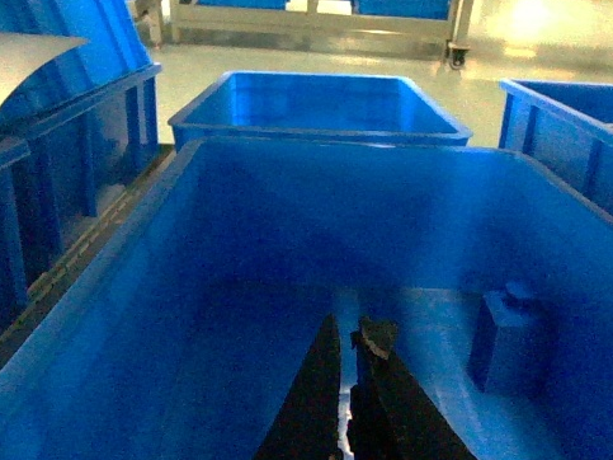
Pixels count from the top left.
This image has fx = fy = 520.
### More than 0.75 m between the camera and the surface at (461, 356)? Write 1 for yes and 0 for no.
0

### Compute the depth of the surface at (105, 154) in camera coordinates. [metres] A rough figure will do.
Approx. 0.70 m.

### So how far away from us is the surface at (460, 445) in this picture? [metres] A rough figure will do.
Approx. 0.07 m.

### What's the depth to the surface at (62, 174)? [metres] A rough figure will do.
Approx. 0.58 m.

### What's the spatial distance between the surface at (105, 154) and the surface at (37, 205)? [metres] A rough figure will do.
Approx. 0.20 m.

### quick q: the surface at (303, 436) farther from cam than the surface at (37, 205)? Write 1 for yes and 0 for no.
0

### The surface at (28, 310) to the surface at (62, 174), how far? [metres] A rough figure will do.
Approx. 0.17 m.

